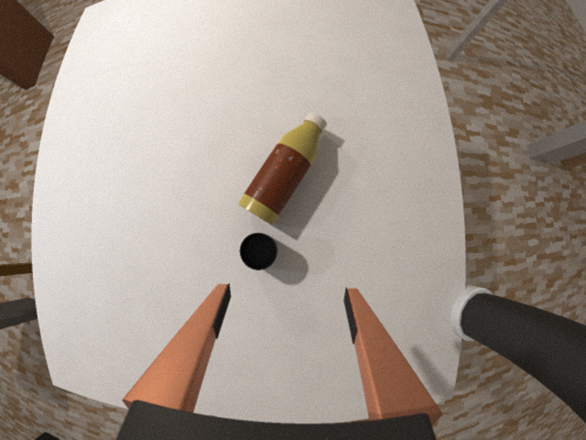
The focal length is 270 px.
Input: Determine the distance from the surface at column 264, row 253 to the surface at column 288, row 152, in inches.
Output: 5.4 inches
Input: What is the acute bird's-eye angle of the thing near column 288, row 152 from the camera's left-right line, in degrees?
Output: 58°
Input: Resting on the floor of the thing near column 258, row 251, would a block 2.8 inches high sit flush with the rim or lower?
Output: no
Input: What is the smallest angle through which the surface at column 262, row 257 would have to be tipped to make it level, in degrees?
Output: 0°
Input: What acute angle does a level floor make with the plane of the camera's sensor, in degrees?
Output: 4°
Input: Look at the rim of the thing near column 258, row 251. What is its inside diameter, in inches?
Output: 1.7 inches
